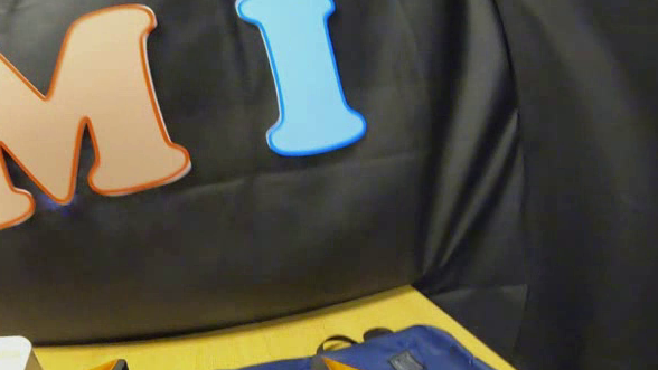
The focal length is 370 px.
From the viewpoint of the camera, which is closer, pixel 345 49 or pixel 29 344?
pixel 29 344

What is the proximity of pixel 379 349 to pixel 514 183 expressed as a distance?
0.446 m

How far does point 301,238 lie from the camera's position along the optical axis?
539mm

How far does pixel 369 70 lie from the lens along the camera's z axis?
54.4 centimetres

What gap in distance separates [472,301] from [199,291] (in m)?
0.553

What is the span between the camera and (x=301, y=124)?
506mm

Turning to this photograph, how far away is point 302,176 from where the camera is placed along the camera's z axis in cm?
51.7

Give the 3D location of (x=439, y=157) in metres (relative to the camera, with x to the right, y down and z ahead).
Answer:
(0.198, -0.057, 0.615)

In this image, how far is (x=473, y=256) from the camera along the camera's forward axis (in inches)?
26.69

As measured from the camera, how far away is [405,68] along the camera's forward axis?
0.568m

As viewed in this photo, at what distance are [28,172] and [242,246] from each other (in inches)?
13.29

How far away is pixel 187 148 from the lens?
44.6 cm

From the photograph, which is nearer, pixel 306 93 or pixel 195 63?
pixel 195 63

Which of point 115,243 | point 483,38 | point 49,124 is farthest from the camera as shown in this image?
point 483,38

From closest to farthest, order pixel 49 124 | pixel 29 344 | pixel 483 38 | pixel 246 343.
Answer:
pixel 29 344 → pixel 49 124 → pixel 246 343 → pixel 483 38

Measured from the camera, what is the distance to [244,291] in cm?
53.2

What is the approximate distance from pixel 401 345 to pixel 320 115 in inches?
14.82

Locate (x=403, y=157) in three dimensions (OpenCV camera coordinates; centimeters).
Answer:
(12.4, -5.2, 58.0)

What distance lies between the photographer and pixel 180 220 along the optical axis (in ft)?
1.514

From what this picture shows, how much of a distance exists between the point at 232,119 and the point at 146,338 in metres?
0.455

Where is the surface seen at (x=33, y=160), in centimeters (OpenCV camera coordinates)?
(-38.8, -4.8, 35.7)

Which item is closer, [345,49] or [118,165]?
[118,165]

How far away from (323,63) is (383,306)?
1.550ft
